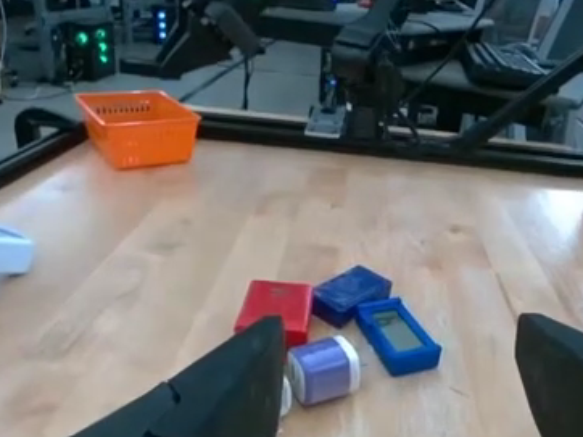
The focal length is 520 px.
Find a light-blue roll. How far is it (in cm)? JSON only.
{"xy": [321, 368], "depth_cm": 30.0}
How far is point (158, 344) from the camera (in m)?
0.342
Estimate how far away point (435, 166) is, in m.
0.731
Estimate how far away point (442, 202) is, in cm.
61.7
